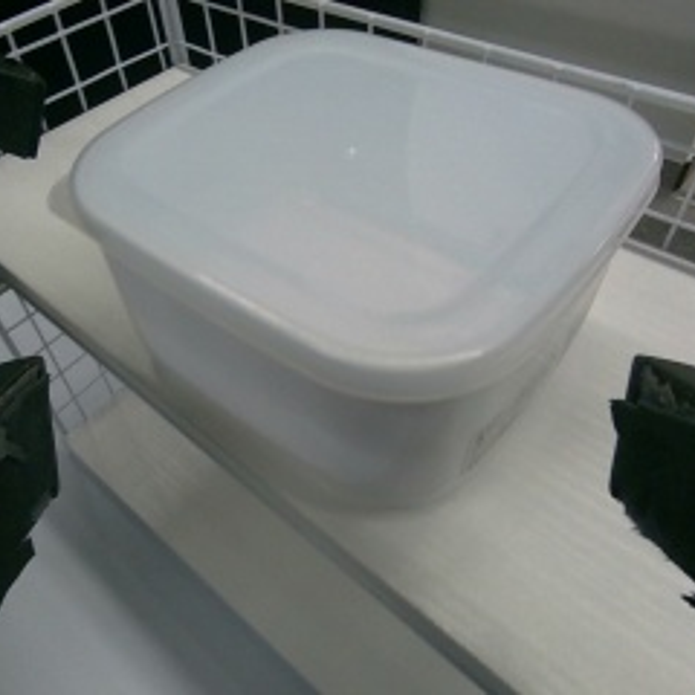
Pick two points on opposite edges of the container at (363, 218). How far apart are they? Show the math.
True size ≈ 13.5 cm
Edge pixels: (211, 450), (431, 52)
Size in the image = √((431 - 211)² + (450 - 52)²) = 455 px
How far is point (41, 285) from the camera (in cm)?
22.9
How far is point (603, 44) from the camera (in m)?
1.48
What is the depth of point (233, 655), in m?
0.33
